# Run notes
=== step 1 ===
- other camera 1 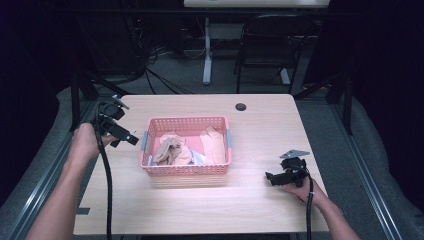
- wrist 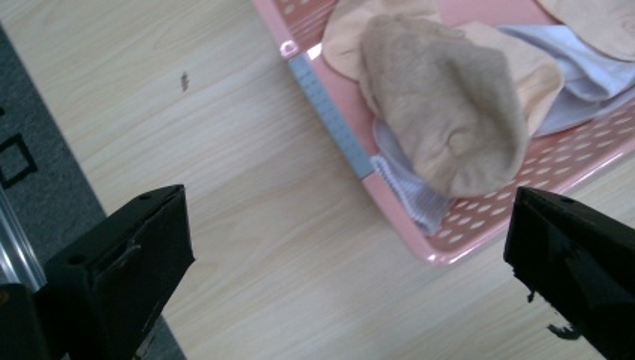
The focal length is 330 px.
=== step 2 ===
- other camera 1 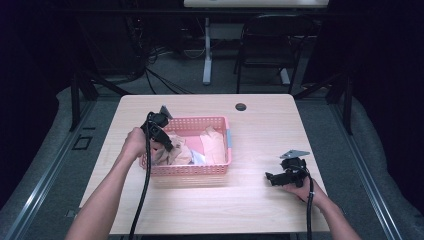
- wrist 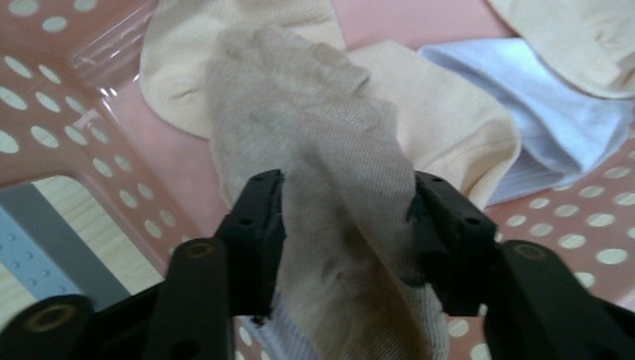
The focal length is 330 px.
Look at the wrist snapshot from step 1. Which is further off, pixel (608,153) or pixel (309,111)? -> Pixel (309,111)
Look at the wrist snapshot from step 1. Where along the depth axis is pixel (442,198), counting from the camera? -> 24.0 cm
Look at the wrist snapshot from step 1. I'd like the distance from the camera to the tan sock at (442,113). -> 21.2 cm
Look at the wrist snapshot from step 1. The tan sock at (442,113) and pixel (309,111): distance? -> 10.6 cm
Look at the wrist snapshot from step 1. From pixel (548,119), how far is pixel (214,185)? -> 27.1 cm
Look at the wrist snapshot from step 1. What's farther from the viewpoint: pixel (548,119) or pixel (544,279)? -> Pixel (548,119)
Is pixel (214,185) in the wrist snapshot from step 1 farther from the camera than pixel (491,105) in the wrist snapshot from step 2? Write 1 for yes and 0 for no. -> 1
